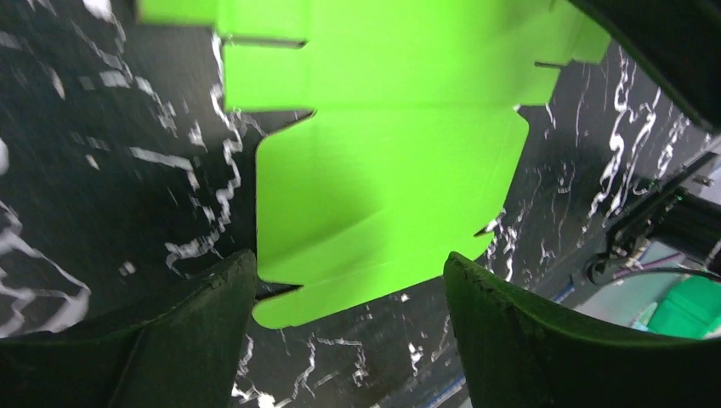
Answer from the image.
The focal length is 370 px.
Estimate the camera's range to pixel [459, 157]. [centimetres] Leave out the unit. 19.0
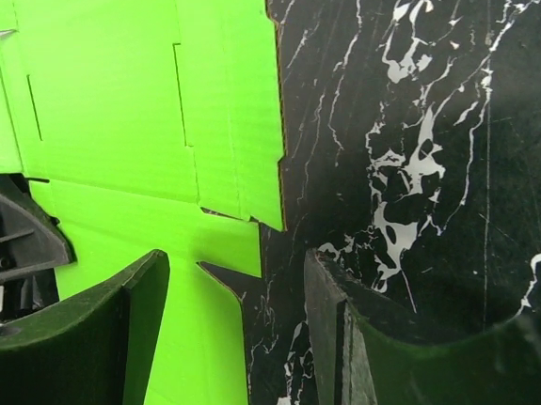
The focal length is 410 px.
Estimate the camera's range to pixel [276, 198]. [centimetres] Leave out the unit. 11.7
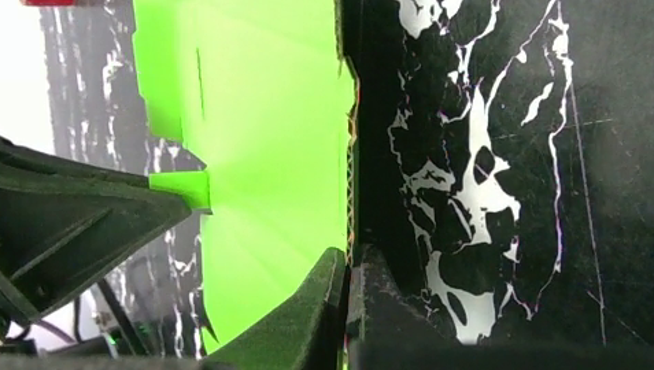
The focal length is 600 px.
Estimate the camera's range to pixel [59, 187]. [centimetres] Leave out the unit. 26.3
